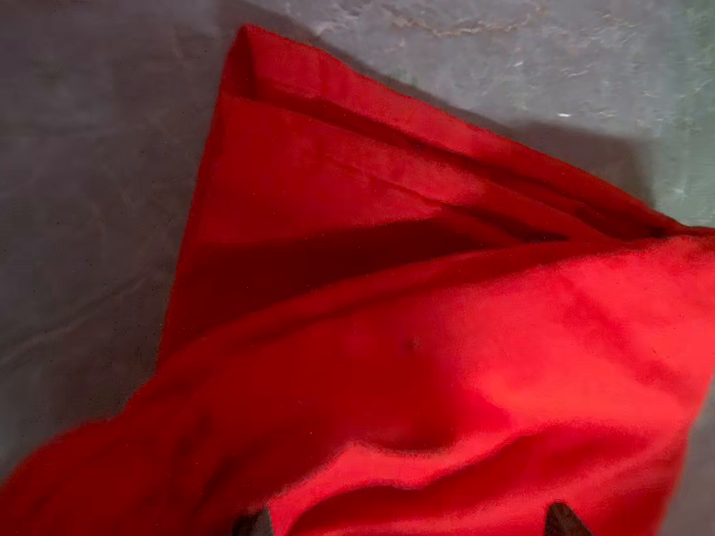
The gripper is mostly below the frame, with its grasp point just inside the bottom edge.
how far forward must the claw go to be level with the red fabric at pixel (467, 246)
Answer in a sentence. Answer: The fingertips would come level with the red fabric at pixel (467, 246) after a forward move of 6.6 centimeters.
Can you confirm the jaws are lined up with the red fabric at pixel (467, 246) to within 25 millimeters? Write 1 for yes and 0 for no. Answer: 0
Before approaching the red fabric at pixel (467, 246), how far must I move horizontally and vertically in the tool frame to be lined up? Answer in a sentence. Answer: To center the red fabric at pixel (467, 246) on the tool axis, the gripper moves 2.1 centimeters to the right and 3.8 centimeters up.
